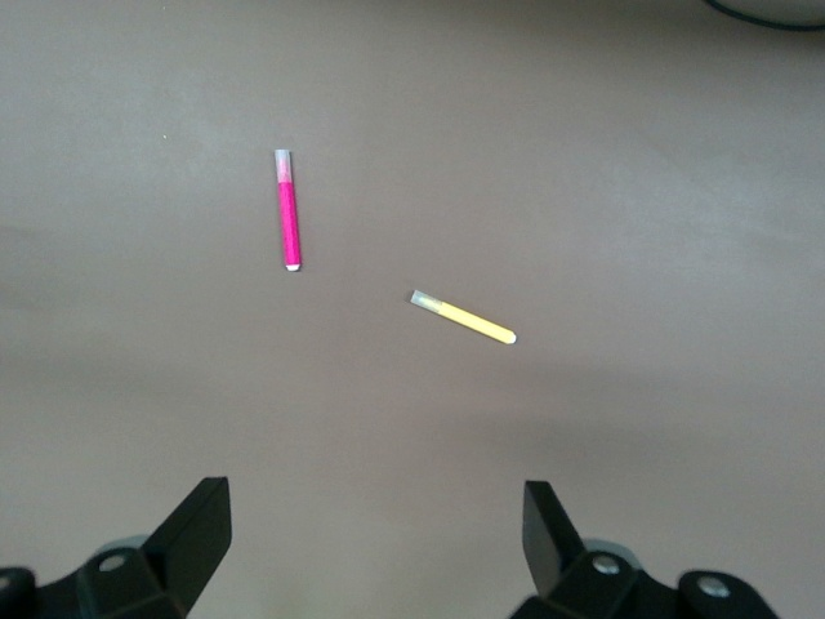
What planar move lines the claw up with the yellow pen at [456, 315], no forward motion (cm)? No need to be exact. Format: JSON Positive means left and up.
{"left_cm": -6, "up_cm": 1}
How far into the scene is the yellow pen at [456, 315], counting from the camera (cm)? No need to be exact. Format: JSON
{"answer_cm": 58}
